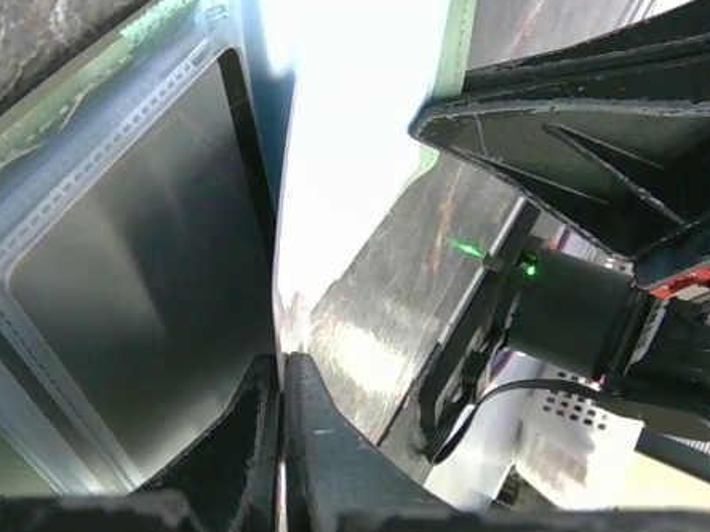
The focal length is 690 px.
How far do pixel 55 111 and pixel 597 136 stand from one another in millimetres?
148

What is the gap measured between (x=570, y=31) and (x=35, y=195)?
32.8 centimetres

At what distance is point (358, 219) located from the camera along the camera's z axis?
0.191 metres

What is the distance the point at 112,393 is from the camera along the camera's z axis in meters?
0.116

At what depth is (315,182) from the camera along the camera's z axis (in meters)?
0.161

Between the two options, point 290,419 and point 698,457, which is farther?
point 698,457

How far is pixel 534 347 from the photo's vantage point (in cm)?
39.1

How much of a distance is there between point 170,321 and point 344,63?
0.068 metres

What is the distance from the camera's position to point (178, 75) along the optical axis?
109 millimetres

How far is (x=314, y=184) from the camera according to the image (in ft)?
0.525

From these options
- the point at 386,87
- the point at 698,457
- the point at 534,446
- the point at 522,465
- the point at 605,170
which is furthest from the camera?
the point at 698,457

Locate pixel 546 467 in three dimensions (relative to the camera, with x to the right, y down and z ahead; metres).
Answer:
(0.211, 0.225, 0.789)

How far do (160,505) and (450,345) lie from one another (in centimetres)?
33.5

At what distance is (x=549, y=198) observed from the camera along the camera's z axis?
0.700ft

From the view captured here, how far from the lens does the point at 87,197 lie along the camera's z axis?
97 millimetres

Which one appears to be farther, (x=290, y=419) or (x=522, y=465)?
(x=522, y=465)

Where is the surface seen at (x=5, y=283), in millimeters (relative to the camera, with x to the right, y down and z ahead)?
(-46, 2, 87)

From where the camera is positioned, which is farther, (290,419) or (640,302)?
(640,302)

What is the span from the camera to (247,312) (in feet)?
0.505

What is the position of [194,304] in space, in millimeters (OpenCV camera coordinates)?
(-32, 8, 133)

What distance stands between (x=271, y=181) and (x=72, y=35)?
0.187ft

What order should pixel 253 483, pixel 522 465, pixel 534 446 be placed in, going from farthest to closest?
pixel 522 465 > pixel 534 446 > pixel 253 483

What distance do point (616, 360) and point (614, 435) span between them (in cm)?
35.9
